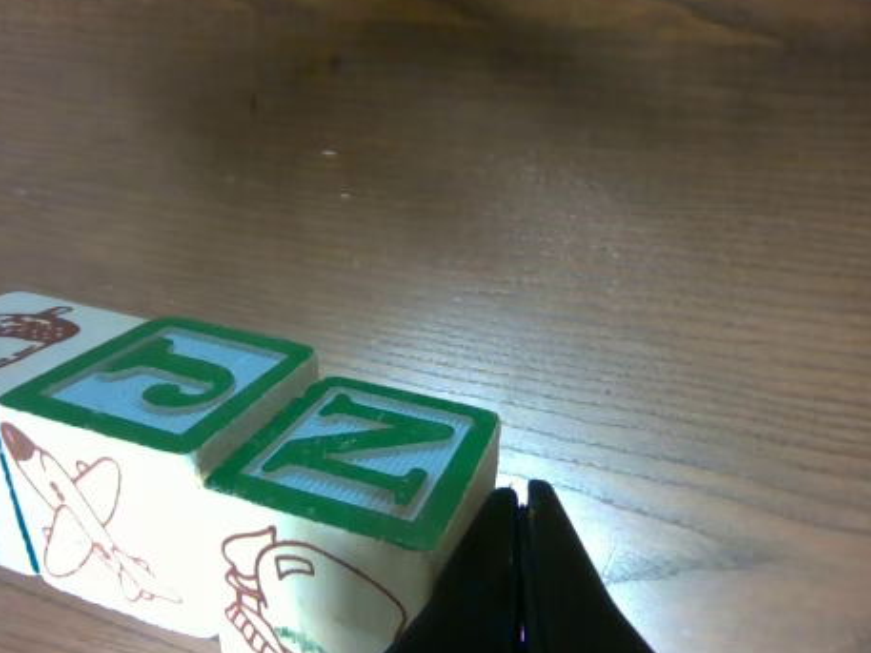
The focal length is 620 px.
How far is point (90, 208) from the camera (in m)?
0.259
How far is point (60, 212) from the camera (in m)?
0.262
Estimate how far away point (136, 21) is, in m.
0.248
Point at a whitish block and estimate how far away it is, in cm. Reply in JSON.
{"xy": [130, 419], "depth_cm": 8.9}
